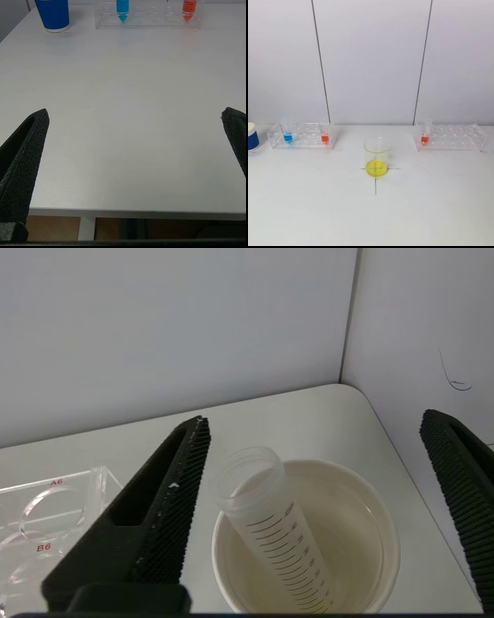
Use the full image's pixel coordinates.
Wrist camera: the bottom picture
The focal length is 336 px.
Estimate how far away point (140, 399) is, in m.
0.30
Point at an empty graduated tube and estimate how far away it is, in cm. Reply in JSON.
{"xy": [271, 525], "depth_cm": 14.4}
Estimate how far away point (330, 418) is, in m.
0.30
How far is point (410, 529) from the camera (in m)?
0.24
